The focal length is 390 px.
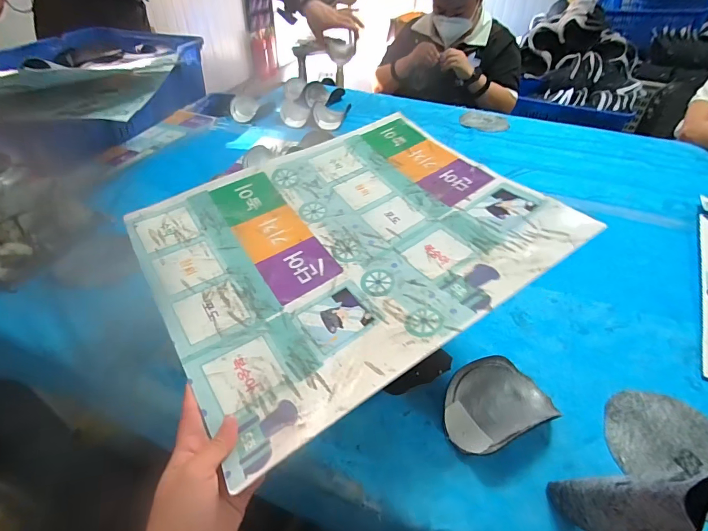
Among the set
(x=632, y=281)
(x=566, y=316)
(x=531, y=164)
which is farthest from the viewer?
(x=531, y=164)

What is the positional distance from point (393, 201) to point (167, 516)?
42.5cm

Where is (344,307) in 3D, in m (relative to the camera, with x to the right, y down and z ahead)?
(-0.010, 0.048, 0.445)

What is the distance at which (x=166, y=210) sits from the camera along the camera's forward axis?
0.528 meters

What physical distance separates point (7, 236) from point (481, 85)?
139.9cm

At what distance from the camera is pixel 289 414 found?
363 millimetres

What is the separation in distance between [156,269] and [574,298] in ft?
2.071

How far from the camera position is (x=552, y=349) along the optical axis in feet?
1.855

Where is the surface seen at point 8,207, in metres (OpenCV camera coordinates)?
(-0.581, -0.097, 0.656)

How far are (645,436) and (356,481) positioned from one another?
359mm

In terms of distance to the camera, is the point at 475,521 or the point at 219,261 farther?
the point at 219,261

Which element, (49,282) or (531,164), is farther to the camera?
(531,164)

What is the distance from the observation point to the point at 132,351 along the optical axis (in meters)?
0.530

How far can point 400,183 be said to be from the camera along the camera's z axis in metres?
0.571

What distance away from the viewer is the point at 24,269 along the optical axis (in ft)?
2.140

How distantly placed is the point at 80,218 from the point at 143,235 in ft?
1.230

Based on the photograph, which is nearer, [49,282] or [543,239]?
[543,239]

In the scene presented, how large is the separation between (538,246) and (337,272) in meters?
0.235

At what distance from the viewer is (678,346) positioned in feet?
1.893

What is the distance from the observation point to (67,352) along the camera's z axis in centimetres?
53.2

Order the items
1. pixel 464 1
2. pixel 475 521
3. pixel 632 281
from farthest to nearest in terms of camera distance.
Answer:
pixel 464 1
pixel 632 281
pixel 475 521

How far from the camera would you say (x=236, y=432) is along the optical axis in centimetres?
36.0

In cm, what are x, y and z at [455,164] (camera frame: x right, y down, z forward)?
(15.2, -15.3, 58.7)
